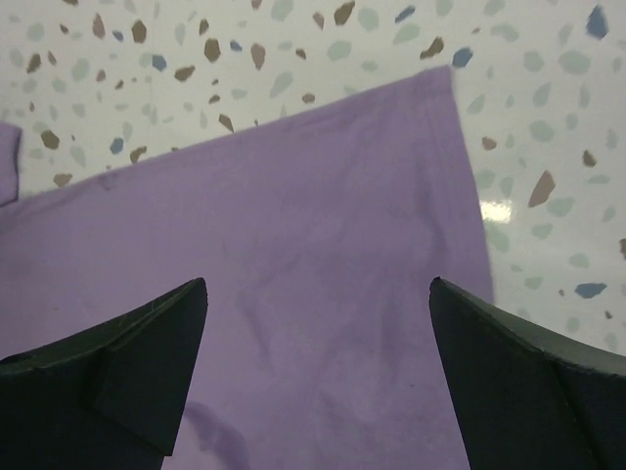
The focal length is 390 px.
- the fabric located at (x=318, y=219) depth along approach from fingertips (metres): 0.129
